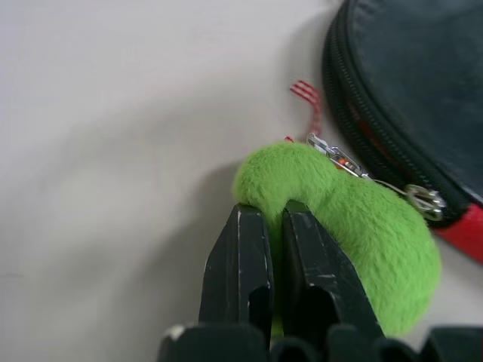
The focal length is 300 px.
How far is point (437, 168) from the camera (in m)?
0.102
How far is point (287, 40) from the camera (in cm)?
16.2
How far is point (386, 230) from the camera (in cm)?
8.7
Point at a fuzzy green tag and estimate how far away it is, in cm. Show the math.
Pixel: (355, 227)
Opposite edges: (239, 167), (434, 289)
Span in pixels = √((434 - 239)² + (289 - 167)²) = 230 px
Physical span ≈ 6.9 cm
Distance from the camera = focal length × physical span / span in pixels = 300 × 6.9 / 230 = 9.0 cm
